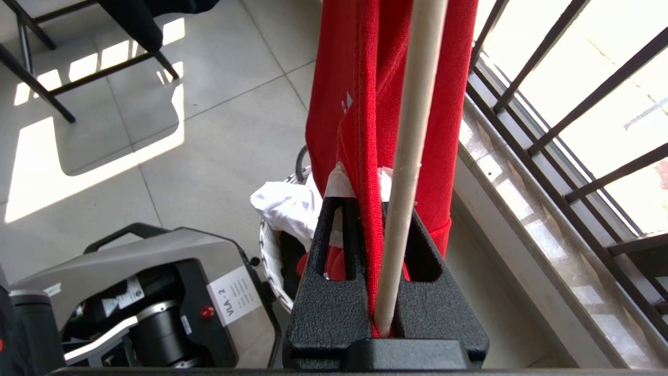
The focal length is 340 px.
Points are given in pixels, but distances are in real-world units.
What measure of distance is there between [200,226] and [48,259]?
46.6 centimetres

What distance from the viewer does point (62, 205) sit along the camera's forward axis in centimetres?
109.1

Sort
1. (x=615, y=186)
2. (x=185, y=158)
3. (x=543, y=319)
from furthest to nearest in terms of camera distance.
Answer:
(x=185, y=158)
(x=543, y=319)
(x=615, y=186)

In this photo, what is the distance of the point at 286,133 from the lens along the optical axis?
117.7 centimetres

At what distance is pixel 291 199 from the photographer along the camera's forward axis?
71.9 cm

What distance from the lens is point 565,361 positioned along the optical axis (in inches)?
34.14

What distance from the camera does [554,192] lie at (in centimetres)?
72.1

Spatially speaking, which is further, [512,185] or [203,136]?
[203,136]

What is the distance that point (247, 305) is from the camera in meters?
0.731

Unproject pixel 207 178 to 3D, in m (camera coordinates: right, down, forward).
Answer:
(-0.426, -0.035, 1.118)

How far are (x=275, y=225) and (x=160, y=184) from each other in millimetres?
599

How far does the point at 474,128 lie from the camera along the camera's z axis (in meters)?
0.840

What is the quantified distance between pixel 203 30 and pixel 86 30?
479mm

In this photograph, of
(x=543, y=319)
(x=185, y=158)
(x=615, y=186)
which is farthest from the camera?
(x=185, y=158)

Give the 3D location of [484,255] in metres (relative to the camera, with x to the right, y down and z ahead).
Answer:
(0.434, 0.194, 0.996)

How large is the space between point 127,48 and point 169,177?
0.614 meters

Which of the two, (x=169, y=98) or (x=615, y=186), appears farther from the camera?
(x=169, y=98)

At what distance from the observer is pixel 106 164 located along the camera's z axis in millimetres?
1143

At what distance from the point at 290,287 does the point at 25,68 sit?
106.4 cm

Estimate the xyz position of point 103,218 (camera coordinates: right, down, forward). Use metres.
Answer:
(-0.746, 0.093, 1.072)

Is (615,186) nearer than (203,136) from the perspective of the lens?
Yes

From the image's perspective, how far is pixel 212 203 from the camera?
1.087m

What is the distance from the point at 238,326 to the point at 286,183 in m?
0.324
